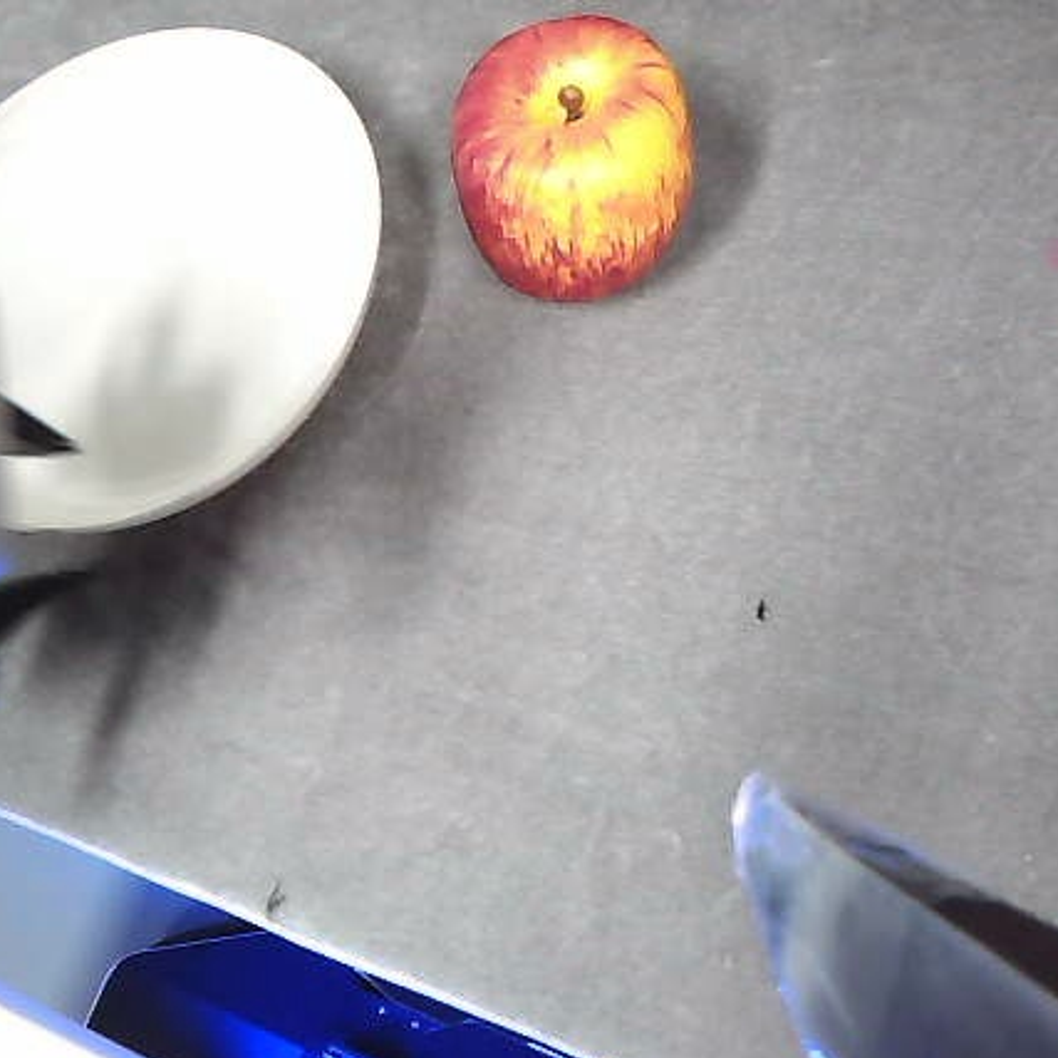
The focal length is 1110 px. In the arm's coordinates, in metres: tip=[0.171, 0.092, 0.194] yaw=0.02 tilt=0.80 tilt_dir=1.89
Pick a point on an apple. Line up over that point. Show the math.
Apple: at (573, 125)
Where the gripper would land: (555, 945)
Error right in the picture ≈ 0.024 m
Error up in the picture ≈ 0.208 m
Picture right, in the arm's axes = (cos(yaw), sin(yaw)) = (cos(0.02), sin(0.02)) = (1.000, 0.020)
Picture up, in the arm's axes = (-sin(yaw), cos(yaw)) = (-0.020, 1.000)
Move = error right × picture right + error up × picture up = 0.024 × (1.000, 0.020) + 0.208 × (-0.020, 1.000) = (0.020, 0.208) m
Target = tip + move = (0.171, 0.092) + (0.020, 0.208) = (0.191, 0.300) m
Distance to move = √(0.020² + 0.208²) = 0.209 m
Lined up before the move (within 0.02 m)? 0.209 ≥ 0.02, so no
